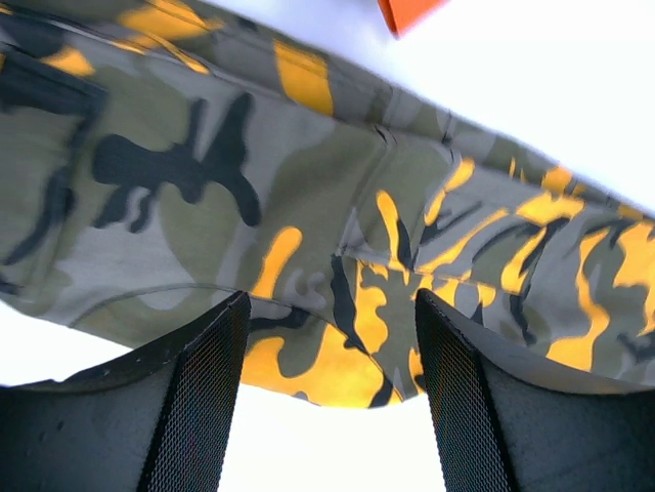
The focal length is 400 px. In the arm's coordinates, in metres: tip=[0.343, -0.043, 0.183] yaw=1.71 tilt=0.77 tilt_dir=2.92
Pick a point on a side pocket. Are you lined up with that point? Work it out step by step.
Side pocket: pixel (51, 108)
Going straight down, the gripper lands at: (263, 241)
Gap right in the picture ~ -0.116 m
Gap up in the picture ~ 0.084 m
Picture right, in the arm's axes = (cos(yaw), sin(yaw)) = (cos(1.71), sin(1.71)) = (-0.139, 0.990)
Picture up, in the arm's axes = (-sin(yaw), cos(yaw)) = (-0.990, -0.139)
Move = gap right * picture right + gap up * picture up = -0.116 * (-0.139, 0.990) + 0.084 * (-0.990, -0.139) = (-0.067, -0.127) m
New position = tip + move = (0.343, -0.043) + (-0.067, -0.127) = (0.276, -0.170) m
Distance to move = sqrt((-0.067)**2 + (-0.127)**2) = 0.144 m
Lined up (within 0.02 m)? 0.144 >= 0.02, so no
